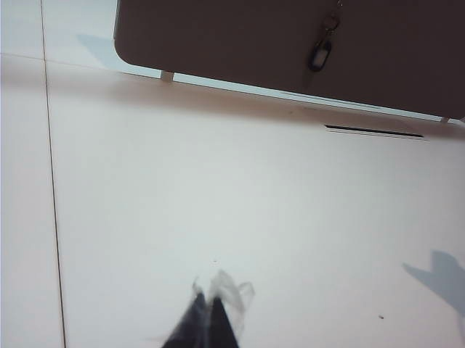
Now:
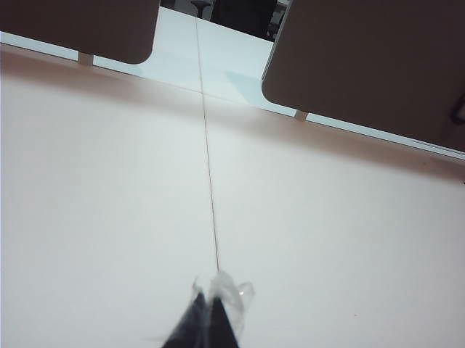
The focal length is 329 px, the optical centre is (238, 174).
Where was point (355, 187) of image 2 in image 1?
[223, 141]
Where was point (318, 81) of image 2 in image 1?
[176, 37]
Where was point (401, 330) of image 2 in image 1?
[259, 265]
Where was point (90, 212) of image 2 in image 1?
out of view
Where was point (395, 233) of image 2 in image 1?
[259, 179]
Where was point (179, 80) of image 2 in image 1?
[13, 48]
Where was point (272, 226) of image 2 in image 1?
[128, 193]
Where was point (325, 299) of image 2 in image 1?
[184, 253]
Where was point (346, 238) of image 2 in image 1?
[211, 191]
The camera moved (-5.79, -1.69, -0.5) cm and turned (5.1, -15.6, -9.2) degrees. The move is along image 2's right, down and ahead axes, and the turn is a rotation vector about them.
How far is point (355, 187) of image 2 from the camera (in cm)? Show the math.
Match in image 1: (223, 141)
Lens distortion: small
Corrected for the turn = (223, 141) rotated by (-5.1, 15.6, 9.2) degrees = (317, 175)
Disparity in x = 317 − 355 = -38 px
Pixels from centre = 317 − 238 = 79 px
Depth = (focal length × move right − pixels from centre × move ahead) ÷ disparity = (329 × (-5.79) − 79 × (-0.5)) ÷ (-38) = (-1904.91 − (-39.5)) ÷ (-38) = -1865.41 ÷ (-38) = 49.1 cm
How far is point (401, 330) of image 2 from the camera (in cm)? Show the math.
Match in image 1: (259, 265)
Lens distortion: small
Corrected for the turn = (259, 265) rotated by (-5.1, 15.6, 9.2) degrees = (336, 313)
Disparity in x = 336 − 401 = -65 px
Pixels from centre = 336 − 238 = 98 px
Depth = (focal length × move right − pixels from centre × move ahead) ÷ disparity = (329 × (-5.79) − 98 × (-0.5)) ÷ (-65) = (-1904.91 − (-49)) ÷ (-65) = -1855.91 ÷ (-65) = 28.6 cm
